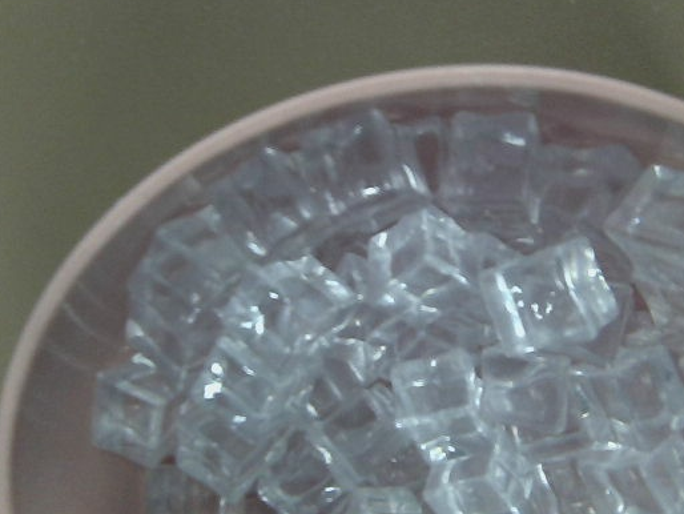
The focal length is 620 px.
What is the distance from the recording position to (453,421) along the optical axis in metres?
0.169

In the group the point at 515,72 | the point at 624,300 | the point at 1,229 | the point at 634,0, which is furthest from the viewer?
the point at 1,229

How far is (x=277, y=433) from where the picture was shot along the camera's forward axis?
167 mm

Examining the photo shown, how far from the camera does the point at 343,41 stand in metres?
0.196

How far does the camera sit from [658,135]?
11.3 centimetres

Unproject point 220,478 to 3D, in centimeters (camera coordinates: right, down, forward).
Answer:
(-3.2, 5.8, 16.5)

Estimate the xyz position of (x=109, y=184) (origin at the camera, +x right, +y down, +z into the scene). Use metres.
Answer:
(-0.080, -0.025, 0.217)

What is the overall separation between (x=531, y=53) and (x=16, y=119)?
172 mm

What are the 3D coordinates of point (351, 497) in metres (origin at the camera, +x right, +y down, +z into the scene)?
(0.003, 0.069, 0.180)

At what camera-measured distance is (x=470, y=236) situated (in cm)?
15.0

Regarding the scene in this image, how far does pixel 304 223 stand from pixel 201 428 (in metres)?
0.060

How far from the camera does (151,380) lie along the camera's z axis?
159 mm

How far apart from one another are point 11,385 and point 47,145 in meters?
0.113

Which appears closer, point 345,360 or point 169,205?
point 169,205

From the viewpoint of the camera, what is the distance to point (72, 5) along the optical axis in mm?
199

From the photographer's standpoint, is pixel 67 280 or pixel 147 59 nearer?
pixel 67 280

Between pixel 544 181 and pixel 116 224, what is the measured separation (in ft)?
0.307

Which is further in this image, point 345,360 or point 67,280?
point 345,360

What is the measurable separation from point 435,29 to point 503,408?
0.384ft

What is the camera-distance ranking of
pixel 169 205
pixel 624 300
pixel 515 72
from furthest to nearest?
1. pixel 624 300
2. pixel 169 205
3. pixel 515 72

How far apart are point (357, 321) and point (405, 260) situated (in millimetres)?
23

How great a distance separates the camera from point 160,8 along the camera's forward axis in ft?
0.646

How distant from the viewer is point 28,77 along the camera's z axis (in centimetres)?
20.7
